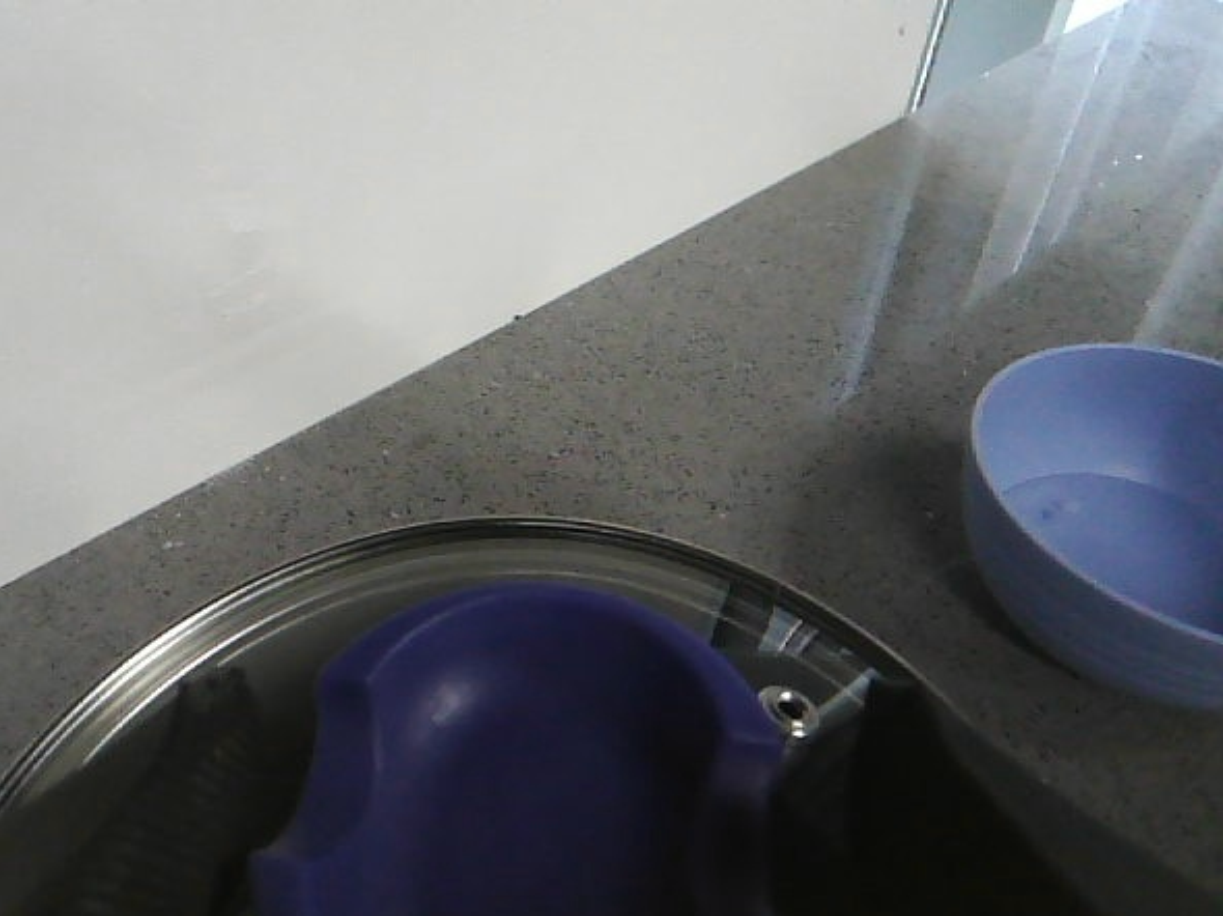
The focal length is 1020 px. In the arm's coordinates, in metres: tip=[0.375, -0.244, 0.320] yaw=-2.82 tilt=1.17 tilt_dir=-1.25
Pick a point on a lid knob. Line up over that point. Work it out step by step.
Lid knob: at (523, 796)
Where the gripper would land: (559, 755)
Offset right in the image ~ -0.003 m
Offset up in the image ~ -0.004 m
Image right, in the arm's axes = (cos(yaw), sin(yaw)) = (cos(-2.82), sin(-2.82)) = (-0.949, -0.316)
Image up, in the arm's axes = (-sin(yaw), cos(yaw)) = (0.316, -0.949)
Move = offset right * image right + offset up * image up = -0.003 * (-0.949, -0.316) + (-0.004) * (0.316, -0.949) = (0.002, 0.005) m
Target = tip + move = (0.375, -0.244) + (0.002, 0.005) = (0.377, -0.239) m
Distance to move = sqrt(0.002**2 + 0.005**2) = 0.005 m
Lined up before the move (within 0.02 m)? 0.005 < 0.02, so yes
